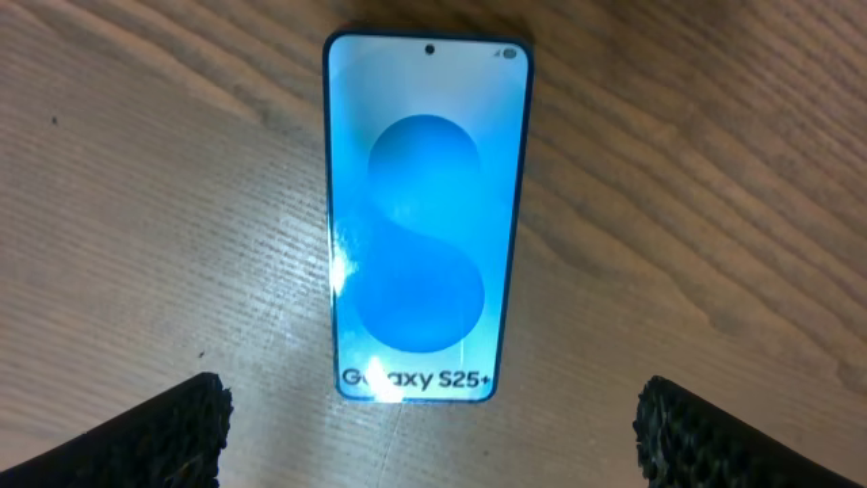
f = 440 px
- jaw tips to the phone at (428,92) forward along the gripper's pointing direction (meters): 0.096
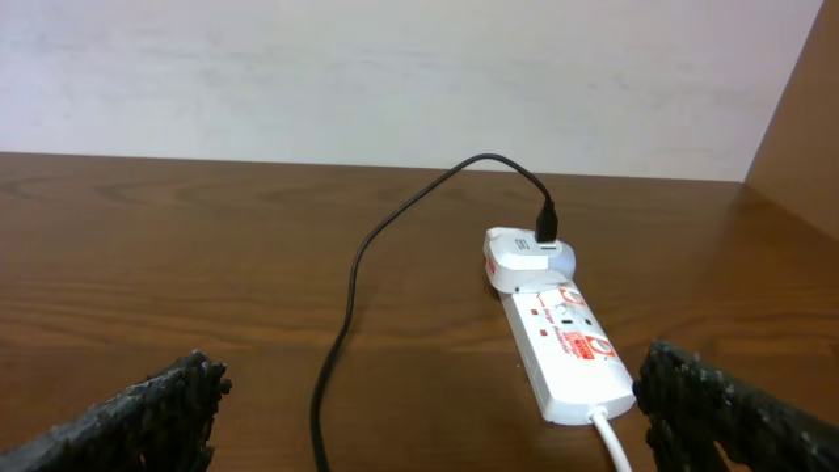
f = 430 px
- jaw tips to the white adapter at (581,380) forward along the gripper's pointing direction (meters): 0.138
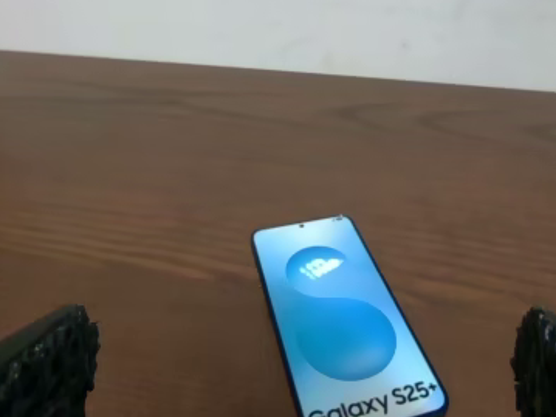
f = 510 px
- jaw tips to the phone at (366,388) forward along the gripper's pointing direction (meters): 0.107
